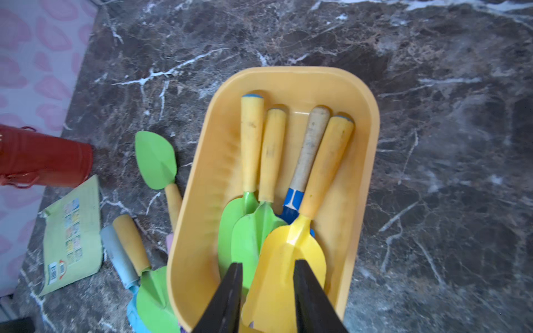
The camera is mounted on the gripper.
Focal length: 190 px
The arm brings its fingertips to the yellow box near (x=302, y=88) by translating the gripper 3.7 cm right, 7.0 cm up and 13.8 cm forward.
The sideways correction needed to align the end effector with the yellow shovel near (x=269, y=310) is 0.4 cm right.
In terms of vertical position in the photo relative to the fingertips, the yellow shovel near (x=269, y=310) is further down.
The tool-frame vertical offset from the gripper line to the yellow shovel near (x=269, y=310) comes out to 9.1 cm down.
